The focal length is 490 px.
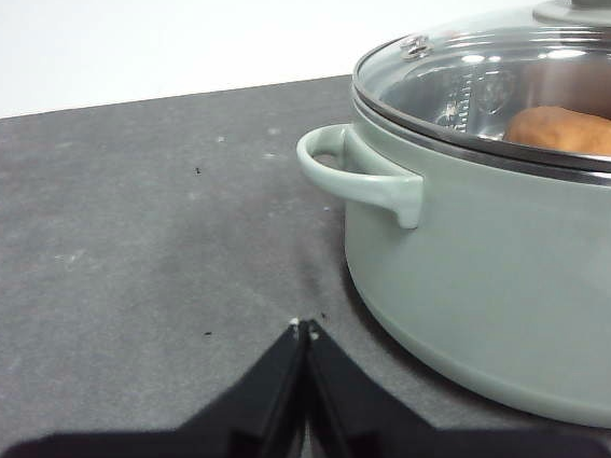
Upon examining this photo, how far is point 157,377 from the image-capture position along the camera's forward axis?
27.2 cm

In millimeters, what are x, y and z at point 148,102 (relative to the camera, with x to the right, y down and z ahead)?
(-227, -182, 712)

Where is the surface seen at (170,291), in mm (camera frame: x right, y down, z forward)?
(-93, 43, 337)

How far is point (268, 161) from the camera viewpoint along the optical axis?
51.3 cm

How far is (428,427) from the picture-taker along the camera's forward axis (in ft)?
0.250

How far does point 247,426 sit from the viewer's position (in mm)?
79

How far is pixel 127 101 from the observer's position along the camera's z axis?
0.722 metres

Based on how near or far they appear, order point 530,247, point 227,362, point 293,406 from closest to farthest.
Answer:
1. point 293,406
2. point 530,247
3. point 227,362

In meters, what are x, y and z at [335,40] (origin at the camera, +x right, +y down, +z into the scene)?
(0.046, -0.285, 0.748)

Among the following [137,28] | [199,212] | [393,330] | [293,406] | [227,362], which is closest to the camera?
[293,406]

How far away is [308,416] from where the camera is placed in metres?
0.114

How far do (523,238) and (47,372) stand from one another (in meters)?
0.261

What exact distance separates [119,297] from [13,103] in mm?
503

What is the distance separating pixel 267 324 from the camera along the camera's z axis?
0.992 ft

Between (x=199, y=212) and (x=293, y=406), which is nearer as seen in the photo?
(x=293, y=406)

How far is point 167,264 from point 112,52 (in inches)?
17.76

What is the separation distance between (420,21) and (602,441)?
68.5cm

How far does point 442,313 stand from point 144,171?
0.383 metres

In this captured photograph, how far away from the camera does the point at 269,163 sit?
50.7 cm

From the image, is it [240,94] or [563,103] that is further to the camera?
[240,94]

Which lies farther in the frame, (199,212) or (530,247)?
(199,212)

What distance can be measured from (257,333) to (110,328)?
0.095 m

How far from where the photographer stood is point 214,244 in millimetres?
385
